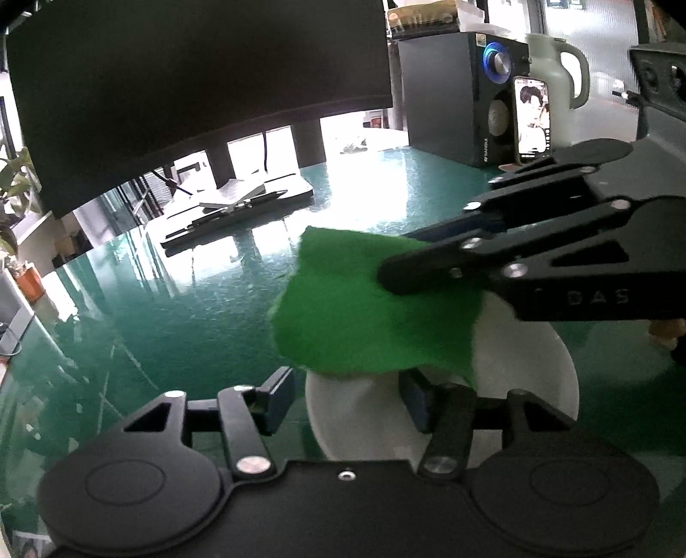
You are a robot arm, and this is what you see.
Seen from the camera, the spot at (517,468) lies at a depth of 5 cm.
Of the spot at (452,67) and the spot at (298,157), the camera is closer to the spot at (452,67).
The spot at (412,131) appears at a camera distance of 57 cm.
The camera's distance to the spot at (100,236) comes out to 149 cm.
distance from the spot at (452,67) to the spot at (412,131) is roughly 19 cm
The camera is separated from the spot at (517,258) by 10 cm.
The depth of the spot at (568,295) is 7 cm.
